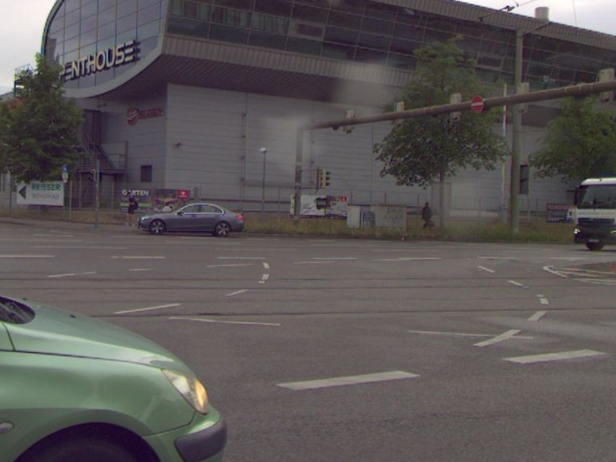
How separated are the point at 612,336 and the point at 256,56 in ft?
139

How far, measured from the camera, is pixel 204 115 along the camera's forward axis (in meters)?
53.1

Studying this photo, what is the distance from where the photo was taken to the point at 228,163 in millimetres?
54573

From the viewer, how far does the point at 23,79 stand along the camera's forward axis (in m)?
43.7

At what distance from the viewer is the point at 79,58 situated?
55.0 meters

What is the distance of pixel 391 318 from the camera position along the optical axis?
36.5ft

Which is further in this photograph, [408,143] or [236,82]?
[236,82]

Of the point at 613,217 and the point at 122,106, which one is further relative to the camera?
the point at 122,106

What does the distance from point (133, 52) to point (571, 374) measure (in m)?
44.7

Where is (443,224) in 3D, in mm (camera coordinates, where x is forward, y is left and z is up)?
(45939, -7152, 371)

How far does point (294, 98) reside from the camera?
5821 centimetres

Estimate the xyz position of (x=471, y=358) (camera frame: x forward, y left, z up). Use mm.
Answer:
(8621, -1594, -1230)

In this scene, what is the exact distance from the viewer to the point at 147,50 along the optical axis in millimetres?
47121

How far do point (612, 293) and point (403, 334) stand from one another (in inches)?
326

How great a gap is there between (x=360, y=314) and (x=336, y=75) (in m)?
45.2

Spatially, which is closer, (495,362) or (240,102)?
(495,362)

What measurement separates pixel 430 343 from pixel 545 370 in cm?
153

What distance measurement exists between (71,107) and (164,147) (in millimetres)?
9110

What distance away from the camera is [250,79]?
53.4 meters

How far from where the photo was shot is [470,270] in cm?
2034

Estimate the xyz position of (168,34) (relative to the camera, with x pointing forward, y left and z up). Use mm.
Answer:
(46142, 8324, 11308)

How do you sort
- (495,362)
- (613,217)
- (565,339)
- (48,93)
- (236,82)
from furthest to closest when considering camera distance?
(236,82) → (48,93) → (613,217) → (565,339) → (495,362)

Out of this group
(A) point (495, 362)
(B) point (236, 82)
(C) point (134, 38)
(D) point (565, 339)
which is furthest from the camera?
(B) point (236, 82)
